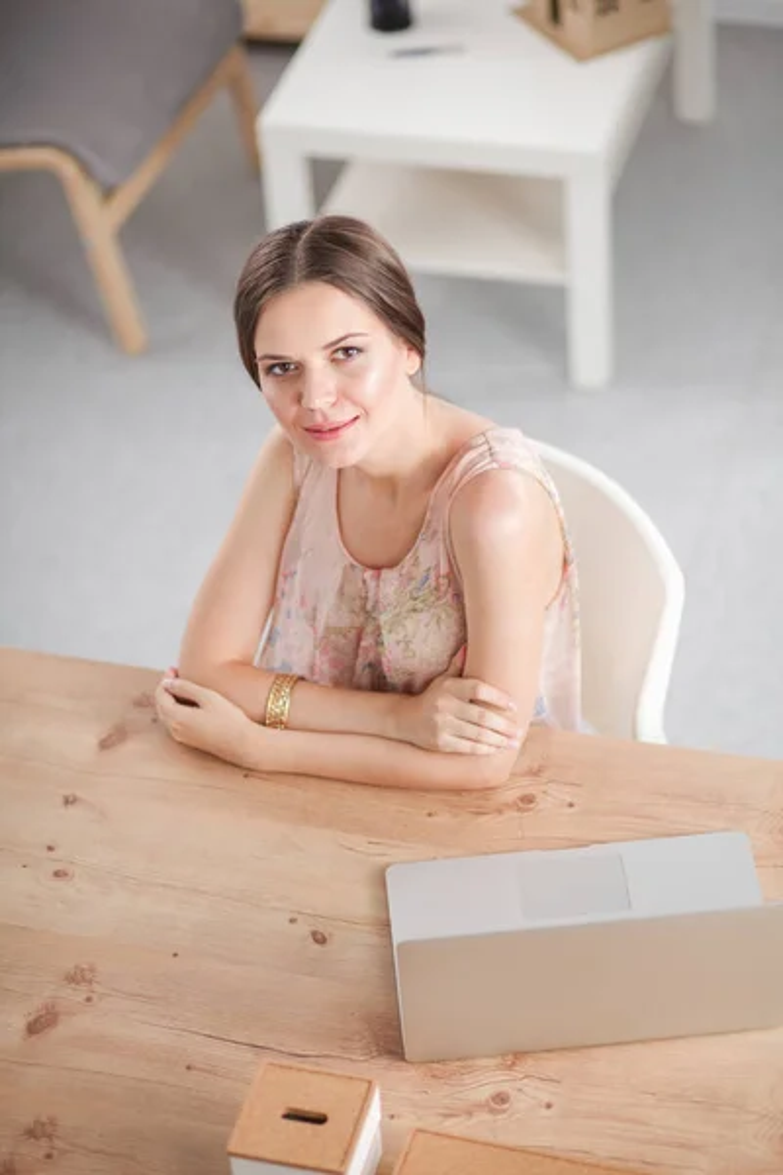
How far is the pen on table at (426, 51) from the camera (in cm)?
396.5
